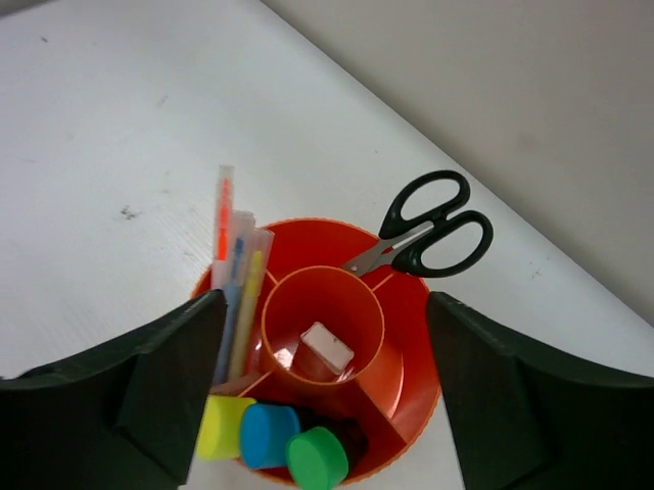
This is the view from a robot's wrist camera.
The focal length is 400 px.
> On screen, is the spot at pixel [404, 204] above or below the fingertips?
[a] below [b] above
[b] above
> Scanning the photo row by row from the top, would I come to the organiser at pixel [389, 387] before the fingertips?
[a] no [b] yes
[a] no
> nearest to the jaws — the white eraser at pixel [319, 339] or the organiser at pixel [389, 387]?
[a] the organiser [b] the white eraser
[b] the white eraser
